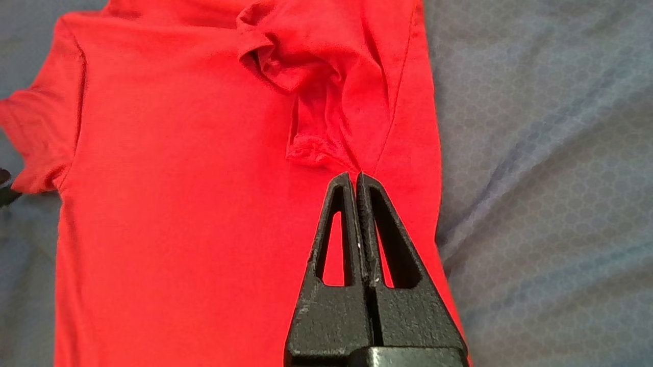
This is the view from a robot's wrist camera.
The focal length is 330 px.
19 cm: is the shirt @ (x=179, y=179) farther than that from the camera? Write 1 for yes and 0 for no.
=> 1
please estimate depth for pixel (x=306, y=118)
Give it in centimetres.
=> 26
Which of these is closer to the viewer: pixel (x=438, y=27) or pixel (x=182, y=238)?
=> pixel (x=438, y=27)
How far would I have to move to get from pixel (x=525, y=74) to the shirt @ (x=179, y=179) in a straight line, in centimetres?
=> 29
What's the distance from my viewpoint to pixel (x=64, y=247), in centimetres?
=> 35
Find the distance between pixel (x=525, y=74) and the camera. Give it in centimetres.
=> 21
